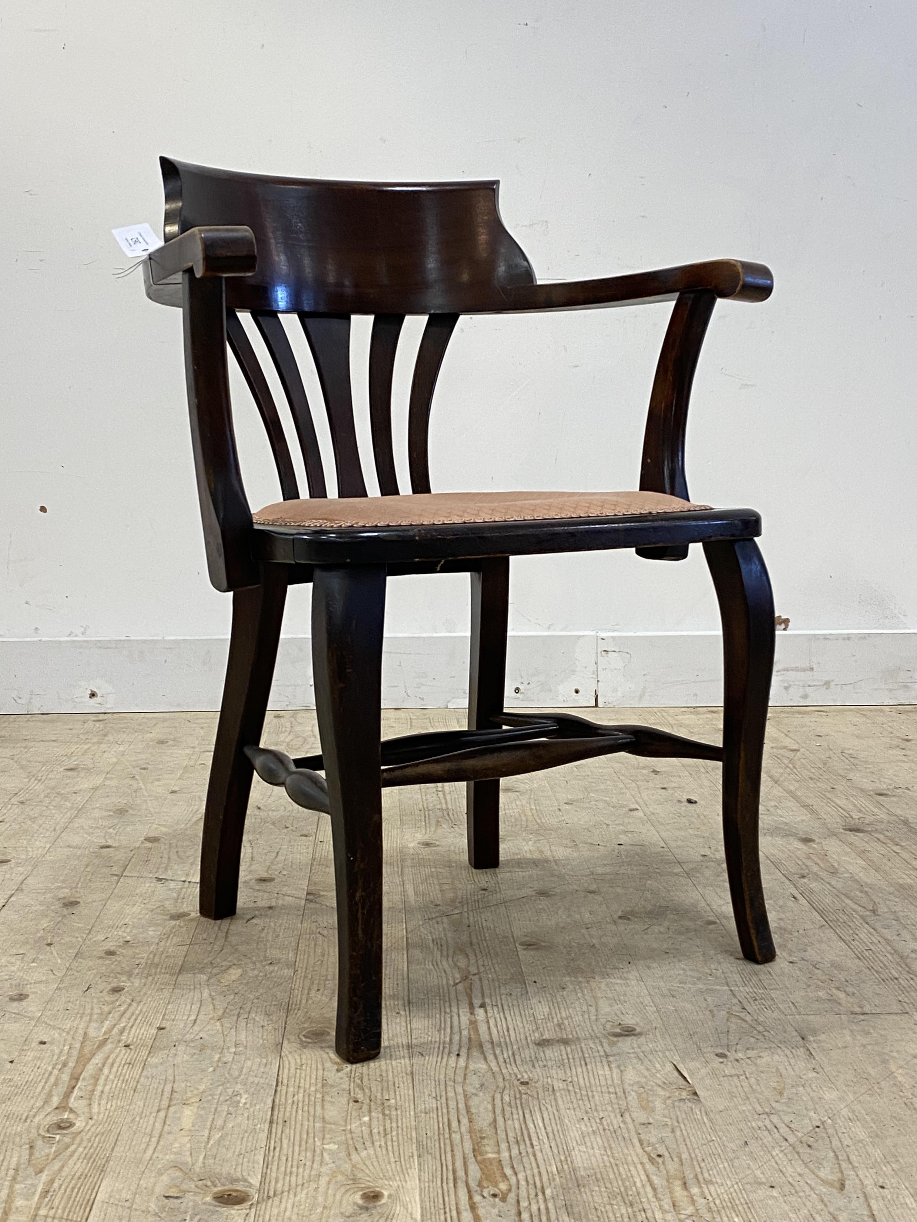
| camera range to the chair front leg at <352, 786> | 1.63m |
| the chair seat at <484, 525> distance from viewpoint | 1.63m |
| the chair front leg at <352, 786> len | 0.46m |
| width (the chair front leg at <352, 786>) | 0.04m |
| the tan leather seat pad at <464, 507> span | 0.45m |
| longest extent of the chair seat at <484, 525> | 0.48m |
